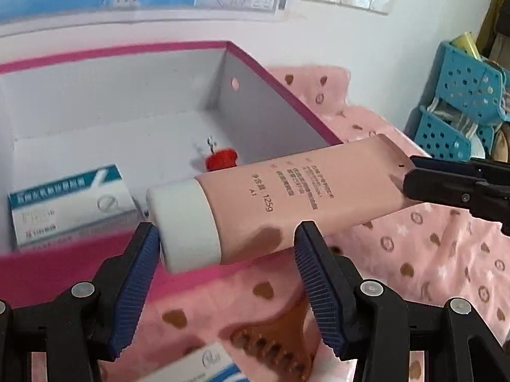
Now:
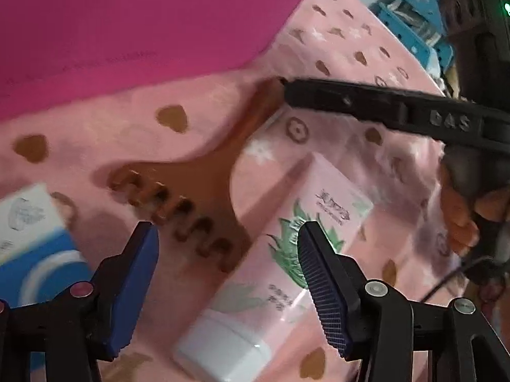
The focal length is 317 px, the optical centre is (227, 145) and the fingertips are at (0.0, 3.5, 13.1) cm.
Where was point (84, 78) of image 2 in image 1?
[202, 270]
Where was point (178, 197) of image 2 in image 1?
[272, 342]
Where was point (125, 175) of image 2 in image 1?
[240, 334]
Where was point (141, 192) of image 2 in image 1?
[250, 342]
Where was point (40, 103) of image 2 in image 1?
[177, 290]
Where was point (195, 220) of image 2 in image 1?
[283, 354]
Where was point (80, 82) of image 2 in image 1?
[200, 272]
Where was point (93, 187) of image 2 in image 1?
[220, 340]
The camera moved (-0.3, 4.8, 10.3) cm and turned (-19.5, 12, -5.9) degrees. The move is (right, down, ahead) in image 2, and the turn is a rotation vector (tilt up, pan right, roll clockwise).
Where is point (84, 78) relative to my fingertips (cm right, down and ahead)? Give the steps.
Match in image 1: (202, 270)
Lens distortion: too large to triangulate
Estimated depth ≈ 14.3 cm
Right of the camera ≈ -7.1 cm
Down from the camera ≈ -3.3 cm
From the fingertips = (right, down, depth) − fingertips = (-7.1, -3.3, 14.3) − (0.0, 3.5, 13.1) = (-7.1, -6.8, 1.2) cm
Would the fingertips close on that exact spot? no
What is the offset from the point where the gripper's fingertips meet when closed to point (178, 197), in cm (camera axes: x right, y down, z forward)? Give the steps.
Match in image 1: (272, 342)
Lens distortion: too large to triangulate
Estimated depth ≈ 13.9 cm
Right of the camera = (x − centre x) × depth ÷ focal length = (178 − 227) × 13.9 ÷ 317 = -2.1 cm
Down from the camera = (y − centre y) × depth ÷ focal length = (197 − 145) × 13.9 ÷ 317 = 2.3 cm
From the fingertips = (right, down, depth) − fingertips = (-2.1, 2.3, 13.9) − (0.0, 3.5, 13.1) = (-2.1, -1.2, 0.8) cm
Would the fingertips close on that exact spot? maybe
